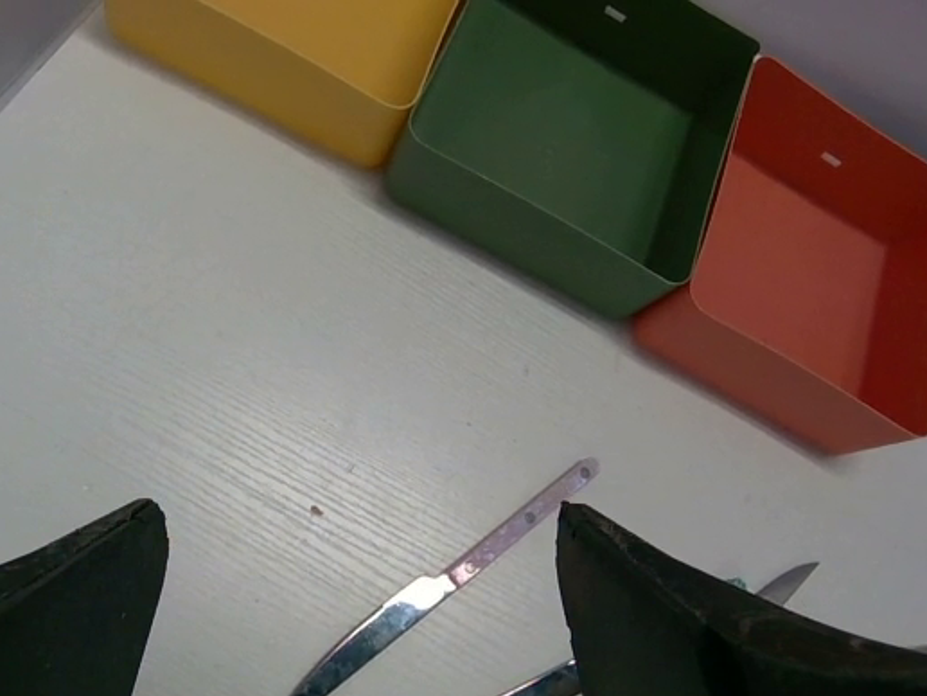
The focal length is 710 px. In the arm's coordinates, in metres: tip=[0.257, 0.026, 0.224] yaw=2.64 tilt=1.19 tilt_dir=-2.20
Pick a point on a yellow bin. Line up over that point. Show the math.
Yellow bin: pixel (275, 45)
Where the gripper would land: (240, 589)
Offset right in the picture ≈ -0.008 m (measured in the arm's xy plane; from this camera angle, the point appears right of the landing spot)
Offset up in the picture ≈ 0.272 m
Picture right, in the arm's axes = (cos(yaw), sin(yaw)) = (cos(2.64), sin(2.64)) = (-0.877, 0.481)
Picture up, in the arm's axes = (-sin(yaw), cos(yaw)) = (-0.481, -0.877)
Move = offset right · picture right + offset up · picture up = -0.008 · (-0.877, 0.481) + 0.272 · (-0.481, -0.877) = (-0.124, -0.242) m
New position = tip + move = (0.257, 0.026) + (-0.124, -0.242) = (0.133, -0.216) m
Length of the move = √((-0.124)² + (-0.242)²) = 0.272 m
Already lined up (within 0.02 m)? 0.272 ≥ 0.02, so no
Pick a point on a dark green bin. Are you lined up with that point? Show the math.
Dark green bin: pixel (566, 139)
Where the gripper would land: (240, 589)
Offset right in the picture ≈ 0.197 m
Offset up in the picture ≈ 0.303 m
Picture right, in the arm's axes = (cos(yaw), sin(yaw)) = (cos(2.64), sin(2.64)) = (-0.877, 0.481)
Picture up, in the arm's axes = (-sin(yaw), cos(yaw)) = (-0.481, -0.877)
Move = offset right · picture right + offset up · picture up = 0.197 · (-0.877, 0.481) + 0.303 · (-0.481, -0.877) = (-0.319, -0.171) m
New position = tip + move = (0.257, 0.026) + (-0.319, -0.171) = (-0.062, -0.145) m
Length of the move = √((-0.319)² + (-0.171)²) = 0.362 m
Lined up (within 0.02 m)? 0.362 ≥ 0.02, so no
